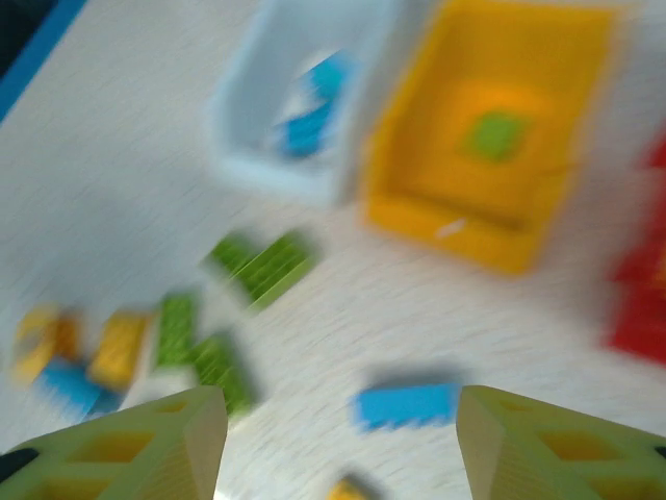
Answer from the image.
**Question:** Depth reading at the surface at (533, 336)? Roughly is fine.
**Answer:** 0.28 m

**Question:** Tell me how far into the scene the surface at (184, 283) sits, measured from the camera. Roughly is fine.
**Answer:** 0.37 m

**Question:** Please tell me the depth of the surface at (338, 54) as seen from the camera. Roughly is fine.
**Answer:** 0.37 m

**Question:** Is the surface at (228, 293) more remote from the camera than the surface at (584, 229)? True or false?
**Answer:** true

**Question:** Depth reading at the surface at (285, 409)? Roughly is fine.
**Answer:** 0.30 m

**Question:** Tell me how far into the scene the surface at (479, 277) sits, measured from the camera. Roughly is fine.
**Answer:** 0.30 m

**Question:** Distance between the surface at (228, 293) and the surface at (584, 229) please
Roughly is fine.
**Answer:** 0.28 m

